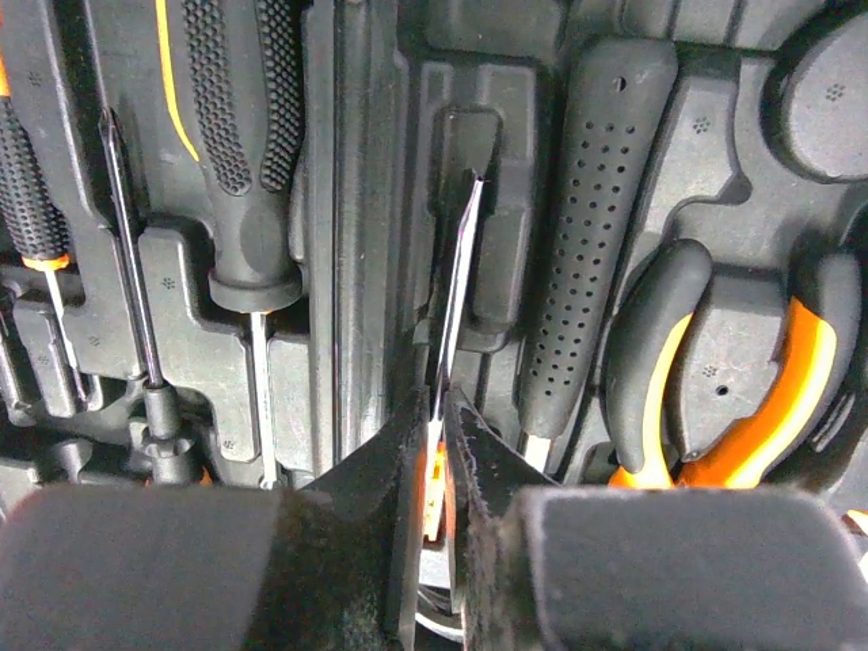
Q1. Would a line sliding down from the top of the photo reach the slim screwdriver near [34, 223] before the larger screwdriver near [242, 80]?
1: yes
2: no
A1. 2

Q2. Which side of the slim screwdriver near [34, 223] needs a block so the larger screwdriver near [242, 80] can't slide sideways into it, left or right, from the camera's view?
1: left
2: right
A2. 2

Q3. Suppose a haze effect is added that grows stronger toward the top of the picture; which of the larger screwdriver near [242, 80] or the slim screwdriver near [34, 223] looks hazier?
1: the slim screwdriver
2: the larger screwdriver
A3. 2

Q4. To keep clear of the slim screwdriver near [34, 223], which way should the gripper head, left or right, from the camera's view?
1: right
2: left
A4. 1

